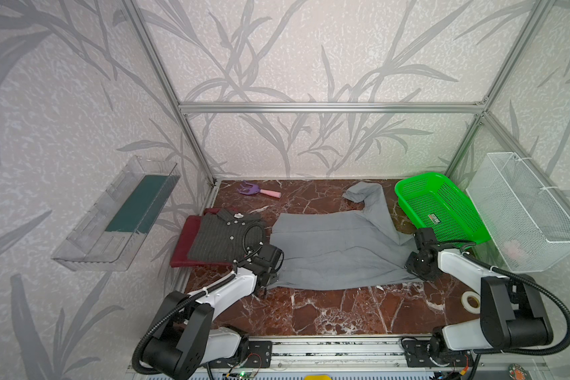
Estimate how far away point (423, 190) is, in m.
1.180
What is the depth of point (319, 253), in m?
0.972
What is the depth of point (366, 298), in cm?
87.3
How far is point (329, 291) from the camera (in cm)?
89.1
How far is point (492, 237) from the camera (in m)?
0.800
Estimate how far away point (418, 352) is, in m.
0.754
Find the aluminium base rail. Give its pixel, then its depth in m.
(338, 353), 0.772 m
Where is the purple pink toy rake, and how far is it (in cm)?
(255, 190), 120.5 cm
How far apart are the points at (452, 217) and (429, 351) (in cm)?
57.7
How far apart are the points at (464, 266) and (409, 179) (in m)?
0.624
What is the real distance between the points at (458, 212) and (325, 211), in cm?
58.7
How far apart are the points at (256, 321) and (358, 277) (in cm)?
38.4
